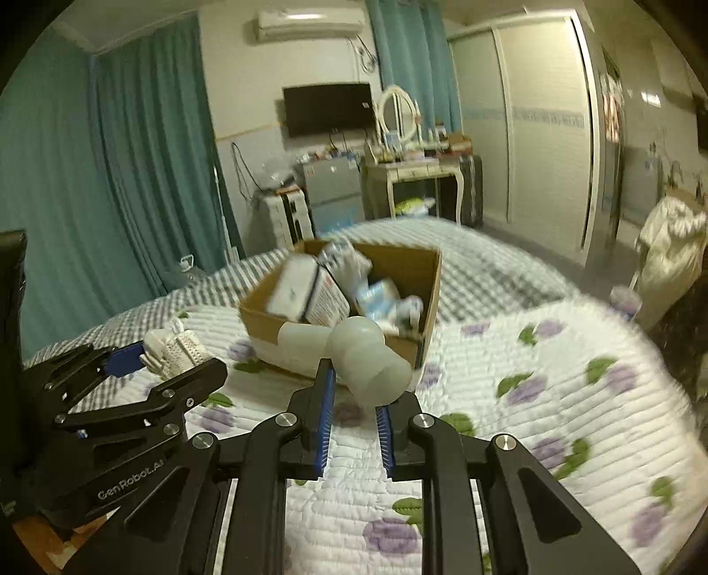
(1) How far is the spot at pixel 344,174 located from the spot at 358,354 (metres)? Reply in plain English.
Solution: Roughly 1.87 metres.
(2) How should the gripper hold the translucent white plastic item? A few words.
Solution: Gently, without squeezing hard
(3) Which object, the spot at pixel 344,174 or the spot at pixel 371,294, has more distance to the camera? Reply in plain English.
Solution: The spot at pixel 344,174 is deeper.
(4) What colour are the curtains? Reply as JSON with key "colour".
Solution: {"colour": "teal"}
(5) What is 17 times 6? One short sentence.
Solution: 17 times 6 is 102.
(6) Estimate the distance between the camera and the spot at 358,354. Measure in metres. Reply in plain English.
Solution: Close to 0.10 metres.
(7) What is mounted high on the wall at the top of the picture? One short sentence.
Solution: It is a white air conditioner.
